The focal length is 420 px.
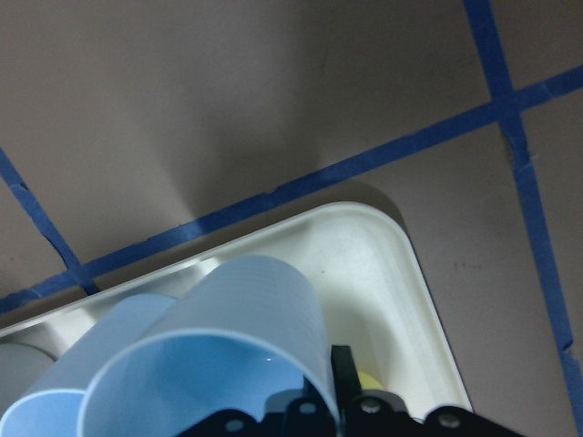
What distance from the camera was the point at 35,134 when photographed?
8.27 inches

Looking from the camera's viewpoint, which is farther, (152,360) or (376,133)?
(376,133)

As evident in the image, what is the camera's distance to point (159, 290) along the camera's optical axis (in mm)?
236

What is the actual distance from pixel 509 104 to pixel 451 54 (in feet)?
0.120

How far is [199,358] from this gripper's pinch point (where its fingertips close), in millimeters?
60

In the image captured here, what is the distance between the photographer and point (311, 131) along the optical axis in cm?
20.4

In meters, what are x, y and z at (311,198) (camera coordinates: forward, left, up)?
(0.217, -0.009, 0.011)

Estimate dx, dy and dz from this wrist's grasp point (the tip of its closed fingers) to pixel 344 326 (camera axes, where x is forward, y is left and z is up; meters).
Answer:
(0.081, -0.017, -0.003)

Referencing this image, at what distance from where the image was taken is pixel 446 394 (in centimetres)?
25.9

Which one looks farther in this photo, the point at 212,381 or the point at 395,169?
the point at 395,169

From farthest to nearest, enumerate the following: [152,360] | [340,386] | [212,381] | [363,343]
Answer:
1. [363,343]
2. [212,381]
3. [152,360]
4. [340,386]

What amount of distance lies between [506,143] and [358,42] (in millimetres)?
85

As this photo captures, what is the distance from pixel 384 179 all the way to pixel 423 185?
19mm

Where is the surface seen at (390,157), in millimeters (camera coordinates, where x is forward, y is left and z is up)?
(207, -47, 31)

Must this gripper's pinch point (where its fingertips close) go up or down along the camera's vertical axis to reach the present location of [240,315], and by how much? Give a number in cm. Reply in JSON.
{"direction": "up", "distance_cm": 2.8}

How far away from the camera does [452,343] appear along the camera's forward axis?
0.249 metres

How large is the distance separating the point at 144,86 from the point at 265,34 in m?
0.062

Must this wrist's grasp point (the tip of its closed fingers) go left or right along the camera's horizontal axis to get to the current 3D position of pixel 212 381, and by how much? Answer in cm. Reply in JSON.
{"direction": "left", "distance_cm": 4.8}

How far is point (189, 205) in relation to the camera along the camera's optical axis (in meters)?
0.221

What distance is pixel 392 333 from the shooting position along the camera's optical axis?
243 mm

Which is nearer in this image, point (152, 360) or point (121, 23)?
point (152, 360)

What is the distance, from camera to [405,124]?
20.1cm

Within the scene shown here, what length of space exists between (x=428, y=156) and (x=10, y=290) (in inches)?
9.68

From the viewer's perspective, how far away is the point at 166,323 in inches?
5.12

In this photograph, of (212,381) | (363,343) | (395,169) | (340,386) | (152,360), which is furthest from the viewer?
(363,343)

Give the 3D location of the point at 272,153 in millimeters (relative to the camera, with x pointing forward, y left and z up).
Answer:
(209, 10, 33)
